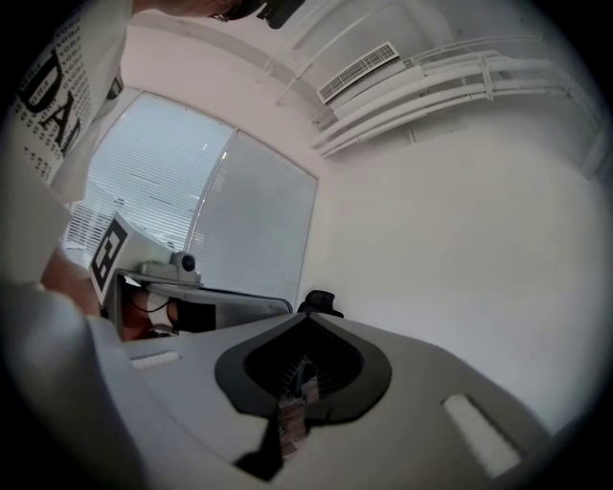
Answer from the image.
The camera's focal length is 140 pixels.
> Which one is closer to the lens, point (323, 295) or point (211, 189), in this image?
point (211, 189)
> Which of the chair at (319, 302) or point (208, 214) is the shorter distance from the camera?
point (208, 214)
> Range to point (436, 234)?
91.7 cm
> Let me know the depth of point (215, 171).
106.9 cm
> Judging from the image, how far is point (222, 215) from the chair at (319, 302)?
119.9 cm
